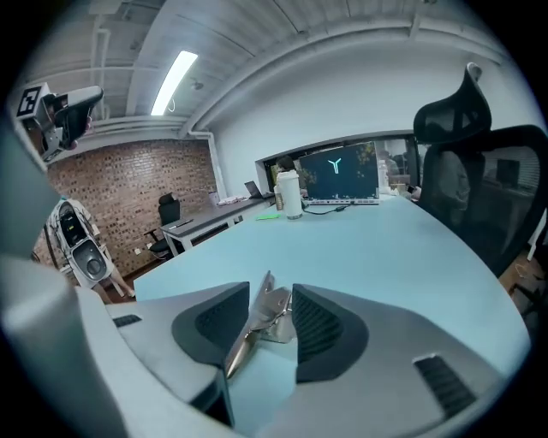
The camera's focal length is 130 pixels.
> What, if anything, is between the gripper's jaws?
A shiny metal object
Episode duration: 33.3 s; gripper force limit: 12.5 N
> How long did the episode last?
The episode lasted 33.3 s.
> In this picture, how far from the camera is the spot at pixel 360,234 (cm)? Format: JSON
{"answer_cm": 28}
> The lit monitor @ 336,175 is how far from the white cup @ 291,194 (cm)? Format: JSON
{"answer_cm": 21}
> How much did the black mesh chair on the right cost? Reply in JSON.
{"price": null, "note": "can't tell from the photo"}
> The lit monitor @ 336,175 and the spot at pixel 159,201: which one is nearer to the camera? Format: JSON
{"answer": "lit monitor @ 336,175"}
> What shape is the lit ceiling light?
The ceiling light is a long, narrow rectangle.
